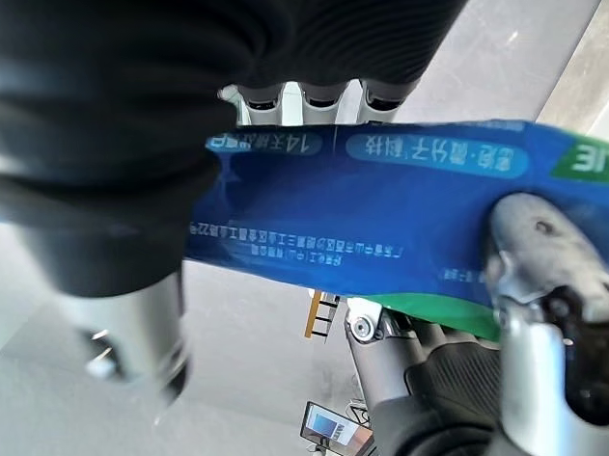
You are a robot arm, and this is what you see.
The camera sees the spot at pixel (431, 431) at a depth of 14.0 cm.
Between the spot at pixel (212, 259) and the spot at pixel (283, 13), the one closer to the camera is the spot at pixel (283, 13).
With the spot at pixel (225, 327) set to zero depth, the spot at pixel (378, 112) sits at -77.1 cm.
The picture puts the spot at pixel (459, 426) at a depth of 13.6 cm.
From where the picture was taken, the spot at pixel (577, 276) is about 6.6 cm away.
